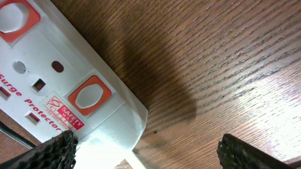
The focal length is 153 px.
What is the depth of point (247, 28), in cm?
9.4
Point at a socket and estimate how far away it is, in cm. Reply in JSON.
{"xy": [28, 70], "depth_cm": 8.6}
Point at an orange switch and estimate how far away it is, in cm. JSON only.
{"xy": [89, 96], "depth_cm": 9.2}
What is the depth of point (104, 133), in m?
0.10
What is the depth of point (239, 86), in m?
0.11
